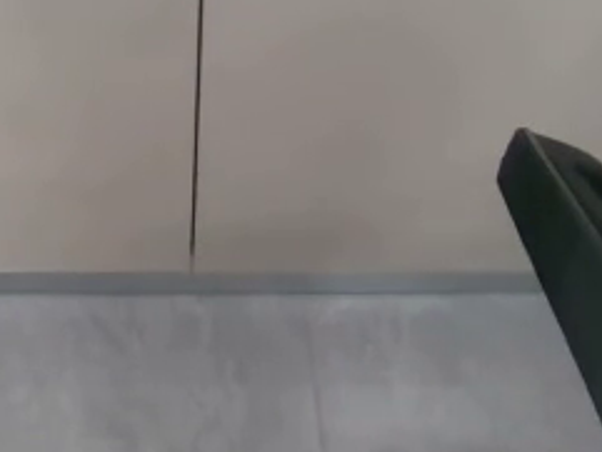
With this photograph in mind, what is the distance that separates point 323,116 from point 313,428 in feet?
1.016

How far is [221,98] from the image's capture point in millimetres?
570

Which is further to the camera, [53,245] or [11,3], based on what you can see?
[53,245]

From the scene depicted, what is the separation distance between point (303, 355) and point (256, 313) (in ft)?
0.209

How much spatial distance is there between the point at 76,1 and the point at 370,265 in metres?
0.377

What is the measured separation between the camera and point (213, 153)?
2.009ft

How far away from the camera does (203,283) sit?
82.1 centimetres

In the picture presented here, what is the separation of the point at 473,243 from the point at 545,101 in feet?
0.548

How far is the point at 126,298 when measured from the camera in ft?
2.654

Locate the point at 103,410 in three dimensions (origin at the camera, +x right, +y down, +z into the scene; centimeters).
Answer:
(-18.2, 16.9, 73.0)

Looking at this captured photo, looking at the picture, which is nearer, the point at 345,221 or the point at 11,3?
the point at 11,3

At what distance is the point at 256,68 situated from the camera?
0.555 meters

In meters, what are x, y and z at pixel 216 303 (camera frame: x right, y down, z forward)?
(-0.089, 0.078, 0.828)

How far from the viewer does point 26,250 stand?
66.8cm

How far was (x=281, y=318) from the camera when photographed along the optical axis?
2.718 ft

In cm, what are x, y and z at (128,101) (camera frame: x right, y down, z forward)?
(-12.2, -8.8, 55.7)

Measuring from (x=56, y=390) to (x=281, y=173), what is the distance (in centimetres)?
29.8

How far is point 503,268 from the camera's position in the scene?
78.3 cm

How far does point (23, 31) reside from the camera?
0.496m

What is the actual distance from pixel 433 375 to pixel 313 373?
0.377 ft
